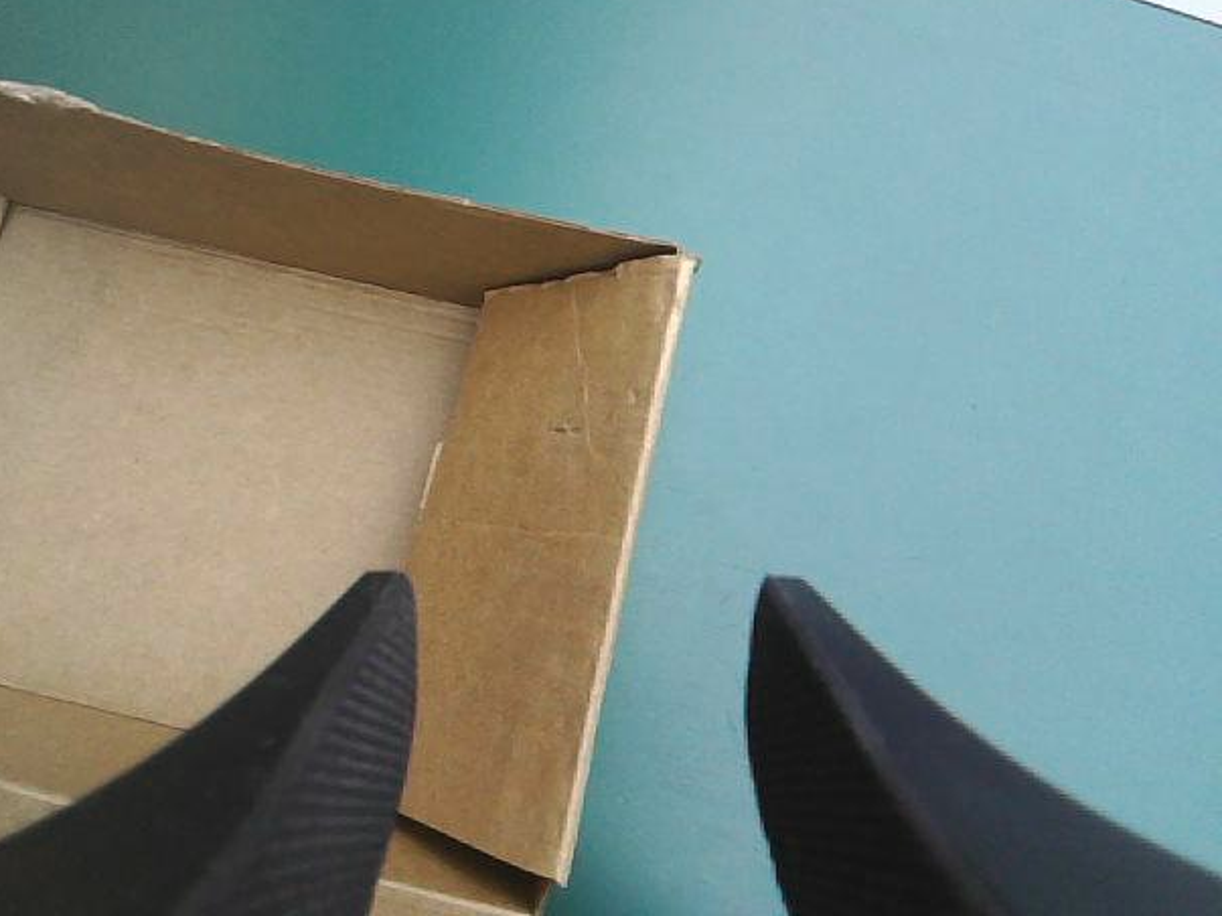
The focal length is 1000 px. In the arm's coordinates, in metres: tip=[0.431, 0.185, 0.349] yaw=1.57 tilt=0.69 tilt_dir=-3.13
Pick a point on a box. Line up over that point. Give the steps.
Box: pixel (234, 379)
Going straight down, the gripper lands at: (575, 688)
Error right in the picture ≈ -0.137 m
Error up in the picture ≈ 0.117 m
Picture right, in the arm's axes = (cos(yaw), sin(yaw)) = (cos(1.57), sin(1.57)) = (0.001, 1.000)
Picture up, in the arm's axes = (-sin(yaw), cos(yaw)) = (-1.000, 0.001)
Move = error right * picture right + error up * picture up = -0.137 * (0.001, 1.000) + 0.117 * (-1.000, 0.001) = (-0.117, -0.137) m
New position = tip + move = (0.431, 0.185) + (-0.117, -0.137) = (0.314, 0.048) m
Length of the move = sqrt((-0.117)^2 + (-0.137)^2) = 0.180 m
Already lined up (within 0.02 m)? 0.180 >= 0.02, so no
